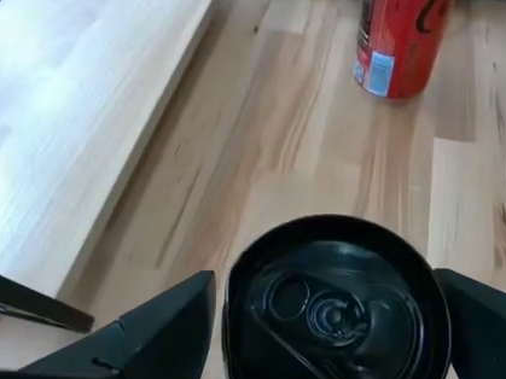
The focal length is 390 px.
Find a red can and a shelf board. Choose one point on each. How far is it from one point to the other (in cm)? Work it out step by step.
Red can: pixel (395, 48), depth ≈ 28.3 cm
Shelf board: pixel (35, 145), depth ≈ 26.9 cm
Gap across the image ≈ 26.3 cm
Depth gap = 28.3 - 26.9 = 1.4 cm
Distance = sqrt(gap across the image^2 + depth gap^2) = sqrt(26.3^2 + 1.4^2) = 26.3 cm
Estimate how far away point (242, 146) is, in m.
0.317
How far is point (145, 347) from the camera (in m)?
0.065
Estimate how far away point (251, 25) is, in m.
0.395
